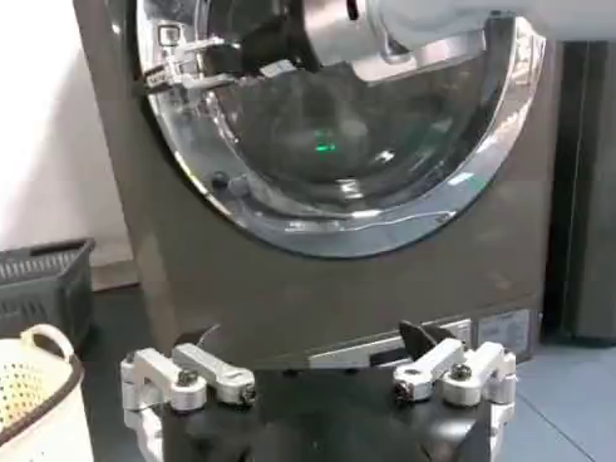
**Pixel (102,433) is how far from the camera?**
648 mm

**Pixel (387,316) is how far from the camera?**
655 mm

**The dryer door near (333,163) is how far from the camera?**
580 mm

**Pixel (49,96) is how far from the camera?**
1150 mm

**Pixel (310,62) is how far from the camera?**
353 mm

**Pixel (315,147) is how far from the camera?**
567 mm

